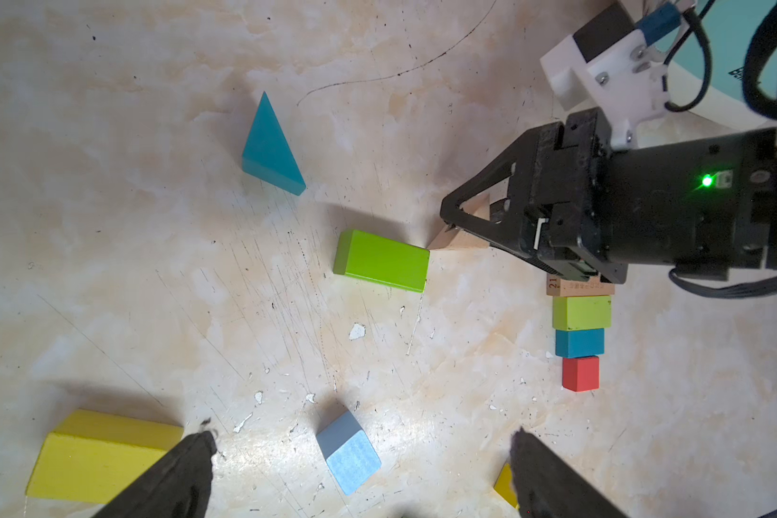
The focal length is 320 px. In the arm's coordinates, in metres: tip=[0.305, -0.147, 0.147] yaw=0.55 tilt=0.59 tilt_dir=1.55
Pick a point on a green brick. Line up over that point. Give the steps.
Green brick: at (382, 260)
Spot straight below the gripper: (288, 354)
Gap right in the image ≈ 0.057 m
Gap up in the image ≈ 0.060 m
Image right, in the arm's axes = (cos(yaw), sin(yaw)) = (cos(0.55), sin(0.55)) = (0.853, 0.523)
Image up, in the arm's axes = (-sin(yaw), cos(yaw)) = (-0.523, 0.853)
Move = gap right × image right + gap up × image up = 0.057 × (0.853, 0.523) + 0.060 × (-0.523, 0.853) = (0.017, 0.081) m
New position = tip + move = (0.305, -0.147) + (0.017, 0.081) = (0.322, -0.066) m
Length of the move = √(0.017² + 0.081²) = 0.083 m
Already lined up (within 0.02 m)? 0.083 ≥ 0.02, so no
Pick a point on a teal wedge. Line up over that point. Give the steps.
Teal wedge: at (271, 147)
Spot straight below the gripper: (288, 354)
Gap right in the image ≈ -0.014 m
Gap up in the image ≈ 0.122 m
Image right, in the arm's axes = (cos(yaw), sin(yaw)) = (cos(0.55), sin(0.55)) = (0.853, 0.523)
Image up, in the arm's axes = (-sin(yaw), cos(yaw)) = (-0.523, 0.853)
Move = gap right × image right + gap up × image up = -0.014 × (0.853, 0.523) + 0.122 × (-0.523, 0.853) = (-0.076, 0.097) m
New position = tip + move = (0.305, -0.147) + (-0.076, 0.097) = (0.229, -0.050) m
Length of the move = √((-0.076)² + 0.097²) = 0.123 m
Already lined up (within 0.02 m)? 0.123 ≥ 0.02, so no
